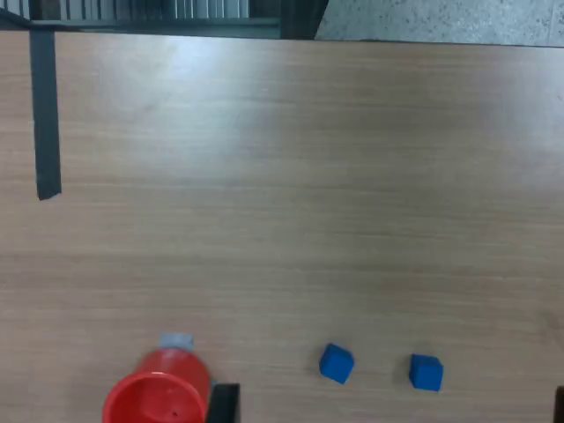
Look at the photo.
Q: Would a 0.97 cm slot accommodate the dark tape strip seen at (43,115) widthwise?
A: no
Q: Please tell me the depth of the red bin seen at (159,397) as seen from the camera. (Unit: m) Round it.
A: Around 0.55 m.
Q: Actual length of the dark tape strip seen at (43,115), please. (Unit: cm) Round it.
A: It comes to about 16 cm.
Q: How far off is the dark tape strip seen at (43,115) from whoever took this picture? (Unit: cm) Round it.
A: Around 51 cm.
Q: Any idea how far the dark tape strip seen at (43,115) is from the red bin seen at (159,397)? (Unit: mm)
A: Somewhere around 300 mm.
